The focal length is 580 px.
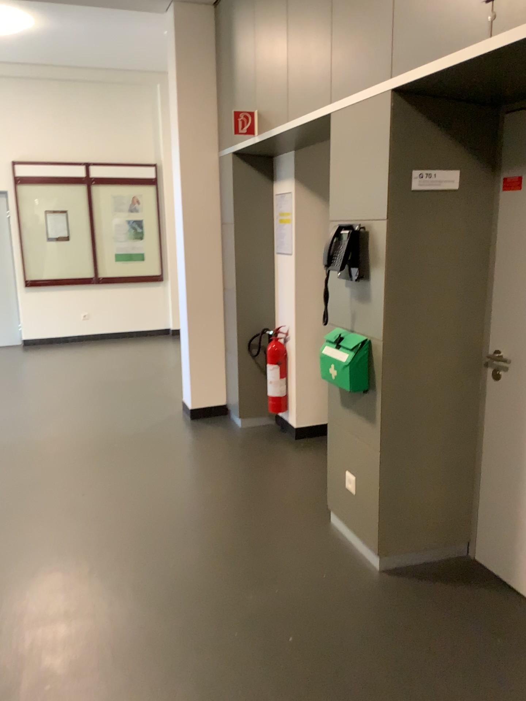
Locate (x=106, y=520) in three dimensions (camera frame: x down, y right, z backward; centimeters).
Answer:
(98, -85, -320)

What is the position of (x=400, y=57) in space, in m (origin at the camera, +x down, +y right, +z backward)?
(-1.06, 0.51, -2.15)

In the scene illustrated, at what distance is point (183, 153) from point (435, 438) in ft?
9.62

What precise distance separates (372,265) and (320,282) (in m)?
1.47

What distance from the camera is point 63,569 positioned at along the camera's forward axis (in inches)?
108

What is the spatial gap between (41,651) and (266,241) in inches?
118

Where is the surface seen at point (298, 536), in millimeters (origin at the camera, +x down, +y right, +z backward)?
(1004, 190, -3012)

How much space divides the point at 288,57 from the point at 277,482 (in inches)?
97.4

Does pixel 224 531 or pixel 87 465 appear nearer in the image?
pixel 224 531

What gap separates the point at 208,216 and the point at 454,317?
2452mm

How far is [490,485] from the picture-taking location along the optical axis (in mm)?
2609

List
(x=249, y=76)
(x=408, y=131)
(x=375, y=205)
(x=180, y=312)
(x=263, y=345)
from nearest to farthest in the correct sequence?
(x=408, y=131)
(x=375, y=205)
(x=249, y=76)
(x=263, y=345)
(x=180, y=312)

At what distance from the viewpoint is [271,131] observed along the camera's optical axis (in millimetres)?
3316

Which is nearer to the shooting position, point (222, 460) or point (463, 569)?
point (463, 569)

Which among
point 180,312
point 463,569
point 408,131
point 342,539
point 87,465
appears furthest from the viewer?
point 180,312

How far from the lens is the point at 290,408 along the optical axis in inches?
172

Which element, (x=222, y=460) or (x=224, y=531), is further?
(x=222, y=460)

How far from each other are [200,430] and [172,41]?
2.94 metres

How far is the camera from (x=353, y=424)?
2732 millimetres

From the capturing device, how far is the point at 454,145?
2367mm

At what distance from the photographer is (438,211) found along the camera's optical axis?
7.91 ft

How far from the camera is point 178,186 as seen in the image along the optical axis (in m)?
4.50

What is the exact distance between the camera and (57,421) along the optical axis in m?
4.84
